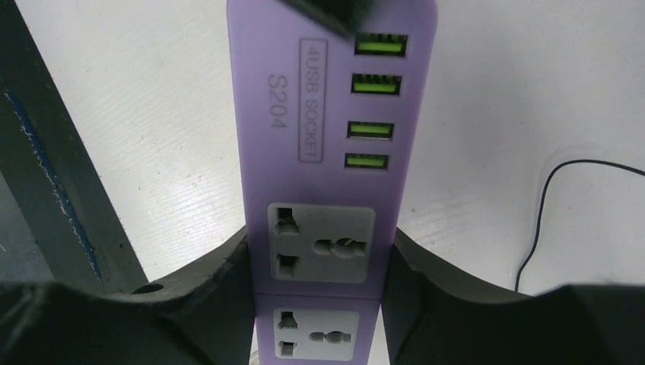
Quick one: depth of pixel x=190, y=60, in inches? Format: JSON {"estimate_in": 10.5}
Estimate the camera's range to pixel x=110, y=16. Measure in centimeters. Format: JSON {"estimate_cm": 27.9}
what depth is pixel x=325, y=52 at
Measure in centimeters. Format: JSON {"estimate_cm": 8.2}
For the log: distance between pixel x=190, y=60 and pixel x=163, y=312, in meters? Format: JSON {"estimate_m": 0.261}
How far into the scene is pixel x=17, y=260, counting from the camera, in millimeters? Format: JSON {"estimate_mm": 385}
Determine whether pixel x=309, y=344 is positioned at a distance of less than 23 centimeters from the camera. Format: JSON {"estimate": true}
